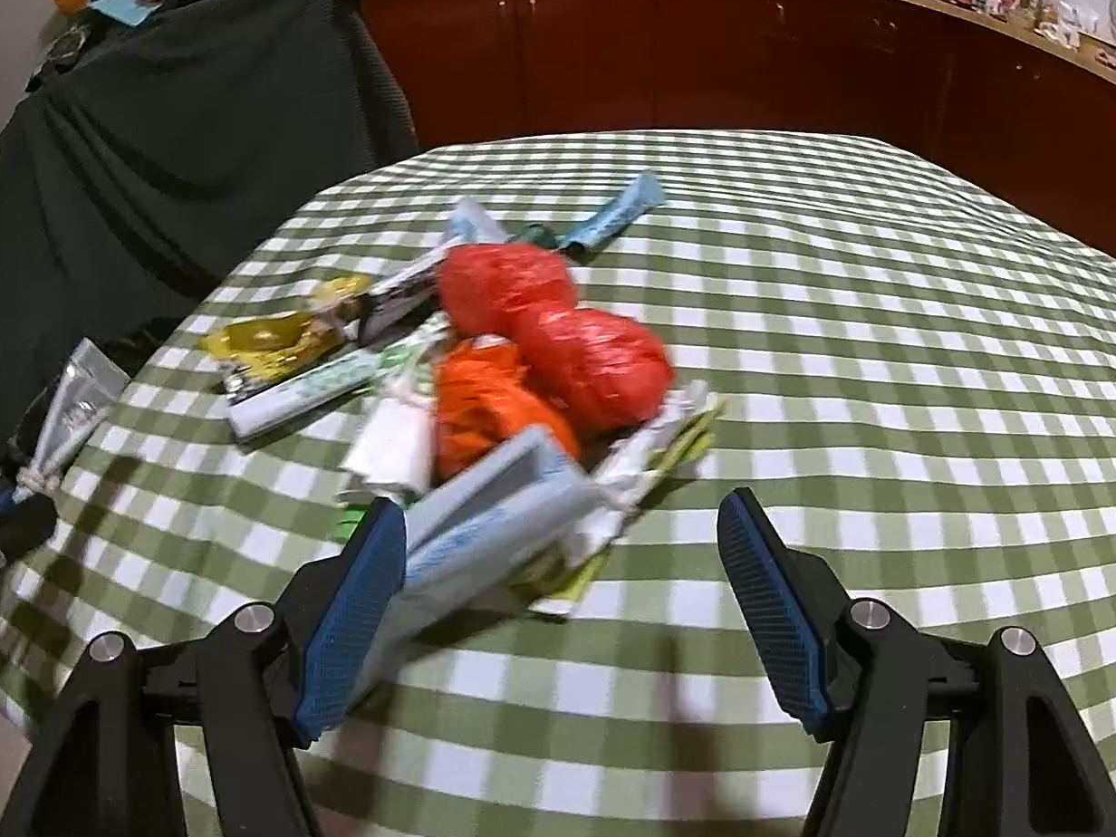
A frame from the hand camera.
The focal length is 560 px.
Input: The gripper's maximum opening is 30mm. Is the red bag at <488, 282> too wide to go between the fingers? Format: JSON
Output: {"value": true}
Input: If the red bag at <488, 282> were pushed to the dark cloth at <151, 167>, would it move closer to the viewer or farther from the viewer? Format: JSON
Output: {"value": "farther"}
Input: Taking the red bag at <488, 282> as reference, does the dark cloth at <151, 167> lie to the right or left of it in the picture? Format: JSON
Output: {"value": "left"}
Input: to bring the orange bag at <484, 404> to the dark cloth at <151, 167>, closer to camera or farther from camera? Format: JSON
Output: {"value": "farther"}
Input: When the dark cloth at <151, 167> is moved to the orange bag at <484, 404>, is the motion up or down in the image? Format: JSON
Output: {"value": "down"}
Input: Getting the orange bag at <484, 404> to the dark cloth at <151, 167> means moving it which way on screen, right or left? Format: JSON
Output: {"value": "left"}
